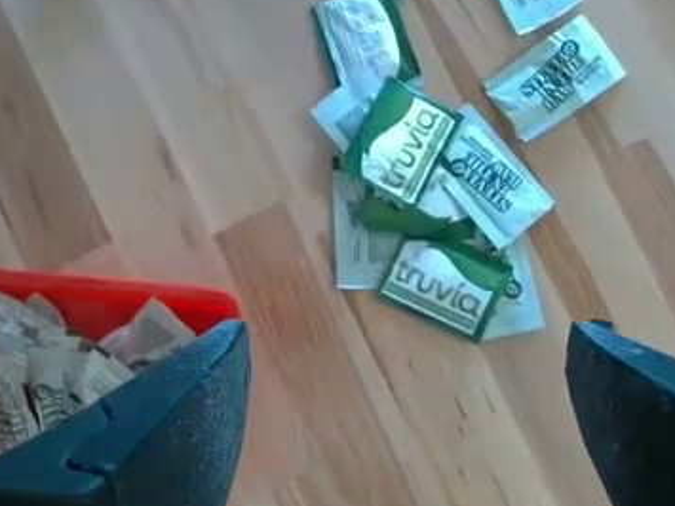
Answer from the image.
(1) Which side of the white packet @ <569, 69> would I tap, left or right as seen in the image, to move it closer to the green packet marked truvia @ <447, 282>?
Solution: right
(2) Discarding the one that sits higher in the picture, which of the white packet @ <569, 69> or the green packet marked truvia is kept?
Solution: the green packet marked truvia
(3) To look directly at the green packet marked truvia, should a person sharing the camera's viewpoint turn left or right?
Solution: right
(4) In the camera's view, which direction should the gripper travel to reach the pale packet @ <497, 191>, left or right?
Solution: right
